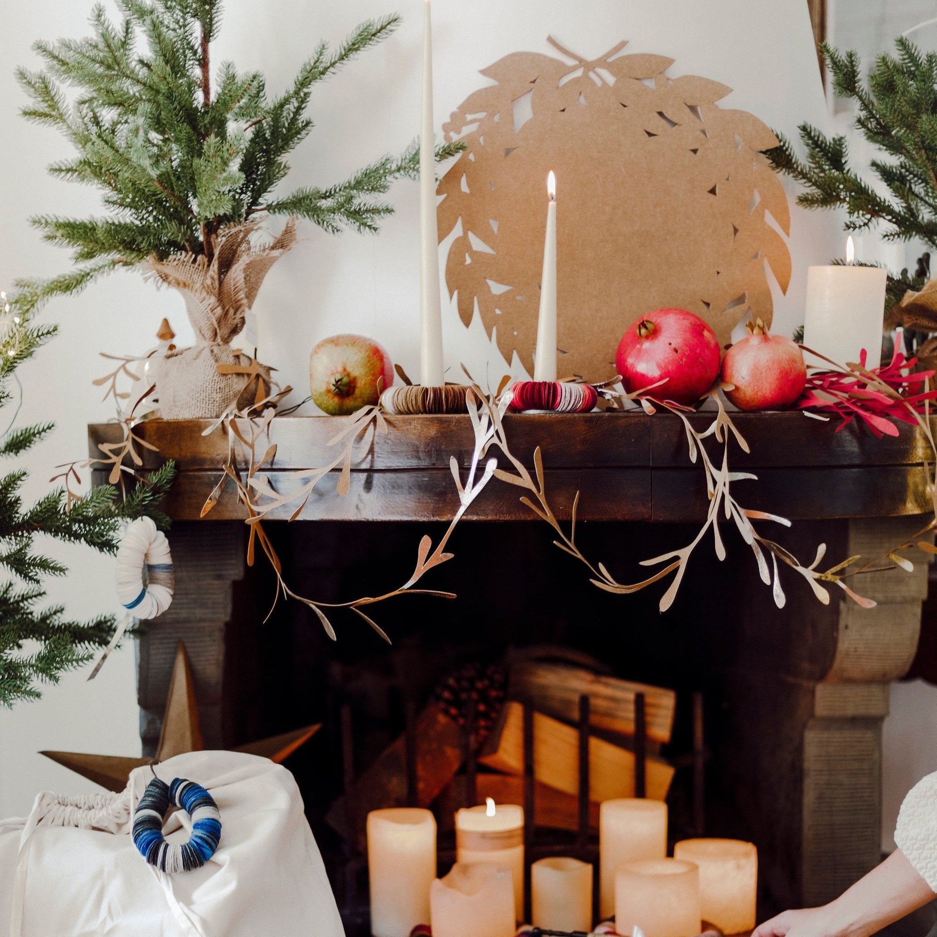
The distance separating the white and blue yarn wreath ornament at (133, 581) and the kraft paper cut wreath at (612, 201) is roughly fifty-seven centimetres.
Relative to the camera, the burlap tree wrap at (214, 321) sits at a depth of one hundred eight centimetres.
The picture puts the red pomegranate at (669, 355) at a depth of ninety-nine centimetres.
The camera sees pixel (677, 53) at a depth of one hundred fifteen centimetres.
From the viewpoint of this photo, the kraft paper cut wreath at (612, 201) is one hundred fourteen centimetres away.
